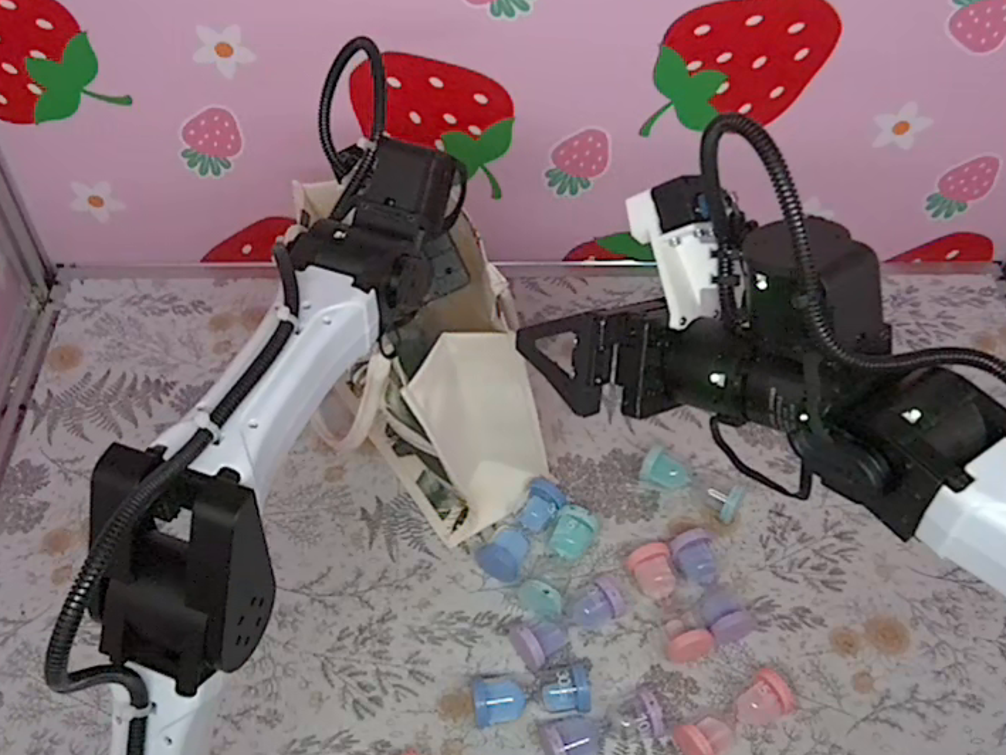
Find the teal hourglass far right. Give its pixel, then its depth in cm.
(728, 508), 99.6 cm
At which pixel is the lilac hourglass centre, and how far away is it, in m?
(569, 742), 0.847 m
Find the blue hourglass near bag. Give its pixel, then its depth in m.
(542, 501), 1.010 m
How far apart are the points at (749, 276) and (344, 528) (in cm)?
57.3
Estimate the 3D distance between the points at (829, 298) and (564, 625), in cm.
49.0
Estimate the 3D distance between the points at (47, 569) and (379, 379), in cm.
39.9
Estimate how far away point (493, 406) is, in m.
0.925
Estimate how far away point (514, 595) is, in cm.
95.4
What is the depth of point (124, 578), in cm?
58.3
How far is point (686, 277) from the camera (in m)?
0.650
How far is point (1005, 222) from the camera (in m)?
1.224
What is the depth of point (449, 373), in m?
0.880
